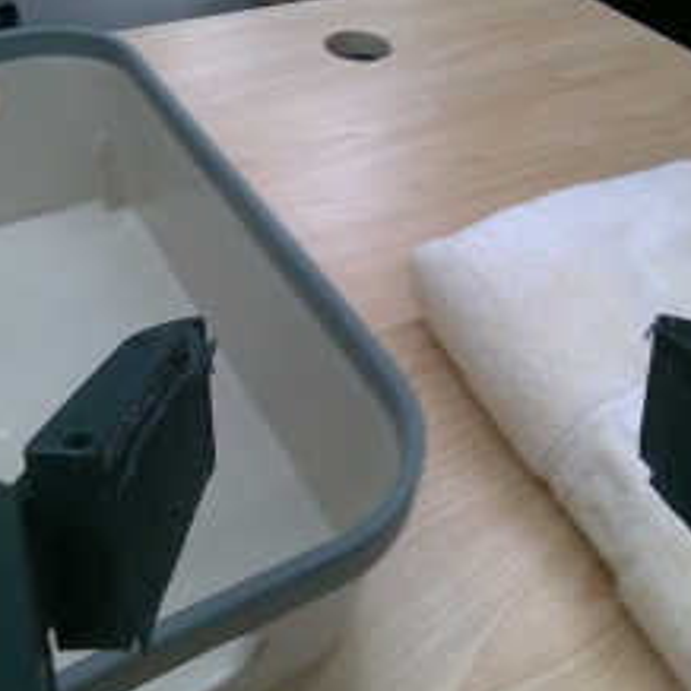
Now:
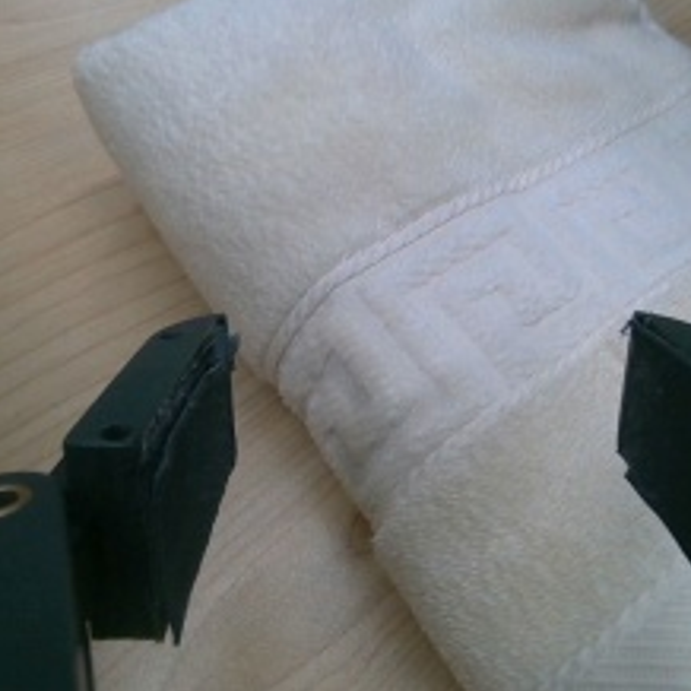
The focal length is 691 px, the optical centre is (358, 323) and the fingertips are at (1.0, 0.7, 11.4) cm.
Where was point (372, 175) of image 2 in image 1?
[622, 351]
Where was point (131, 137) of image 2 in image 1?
[456, 307]
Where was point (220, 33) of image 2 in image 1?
[518, 248]
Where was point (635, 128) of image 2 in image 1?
out of view
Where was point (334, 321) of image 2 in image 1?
[602, 439]
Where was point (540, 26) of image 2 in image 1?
out of view
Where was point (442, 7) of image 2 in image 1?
[652, 238]
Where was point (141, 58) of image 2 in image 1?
[466, 259]
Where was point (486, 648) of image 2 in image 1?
out of view
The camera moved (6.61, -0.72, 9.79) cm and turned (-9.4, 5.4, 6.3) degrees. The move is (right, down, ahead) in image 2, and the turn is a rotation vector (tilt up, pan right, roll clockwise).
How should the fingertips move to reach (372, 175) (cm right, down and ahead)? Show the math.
Match in image 1: (622, 351)
Lens distortion: small
Corrected for the turn = (622, 351) rotated by (9.4, -5.4, -6.3) degrees = (547, 213)
Disparity in x = 547 − 372 = 175 px
Pixels from centre = 547 − 358 = 189 px
Depth = (focal length × move right − pixels from centre × move ahead) ÷ disparity = (691 × 6.61 − 189 × 9.79) ÷ 175 = (4567.51 − 1850.31) ÷ 175 = 2717.2 ÷ 175 = 15.5 cm
Right of the camera = (x − centre x) × depth ÷ focal length = (372 − 358) × 15.5 ÷ 691 = 0.3 cm
Down from the camera = (y − centre y) × depth ÷ focal length = (175 − 323) × 15.5 ÷ 691 = -3.3 cm
From the fingertips = (right, down, depth) − fingertips = (0.3, -3.3, 15.5) − (1.0, 0.7, 11.4) = (-0.7, -4.0, 4.1) cm
Between the fingers? no
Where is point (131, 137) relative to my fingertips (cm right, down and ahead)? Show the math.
Match in image 1: (456, 307)
Lens distortion: small
Corrected for the turn = (456, 307) rotated by (9.4, -5.4, -6.3) degrees = (383, 186)
Disparity in x = 383 − 131 = 252 px
Pixels from centre = 383 − 358 = 25 px
Depth = (focal length × move right − pixels from centre × move ahead) ÷ disparity = (691 × 6.61 − 25 × 9.79) ÷ 252 = (4567.51 − 244.75) ÷ 252 = 4322.76 ÷ 252 = 17.2 cm
Right of the camera = (x − centre x) × depth ÷ focal length = (131 − 358) × 17.2 ÷ 691 = -5.7 cm
Down from the camera = (y − centre y) × depth ÷ focal length = (137 − 323) × 17.2 ÷ 691 = -4.6 cm
From the fingertips = (right, down, depth) − fingertips = (-5.7, -4.6, 17.2) − (1.0, 0.7, 11.4) = (-6.7, -5.3, 5.8) cm
Between the fingers? no
